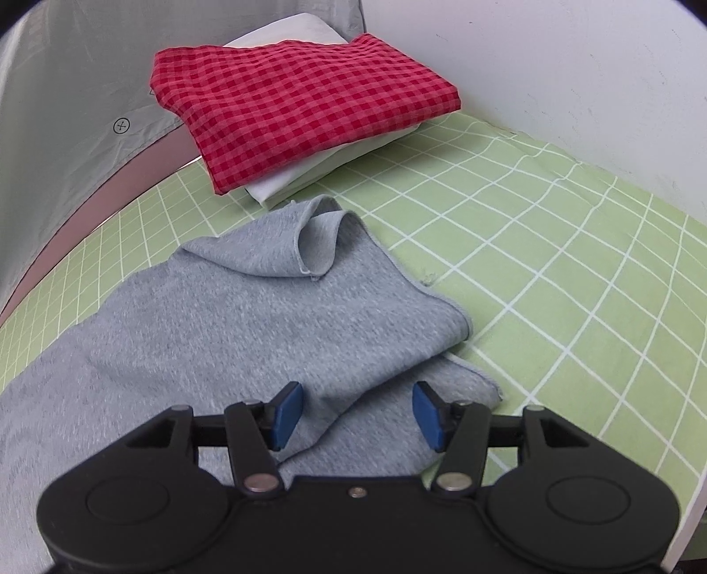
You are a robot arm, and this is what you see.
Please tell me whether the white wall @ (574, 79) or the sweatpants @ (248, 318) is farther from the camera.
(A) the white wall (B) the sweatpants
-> (A) the white wall
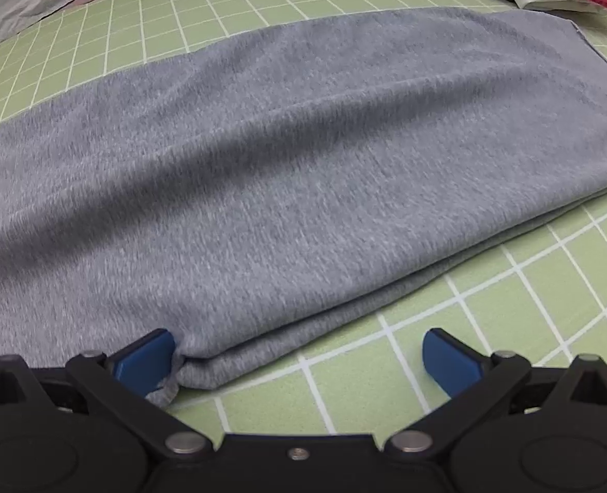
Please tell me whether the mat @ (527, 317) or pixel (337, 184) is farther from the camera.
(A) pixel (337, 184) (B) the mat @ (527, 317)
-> (A) pixel (337, 184)
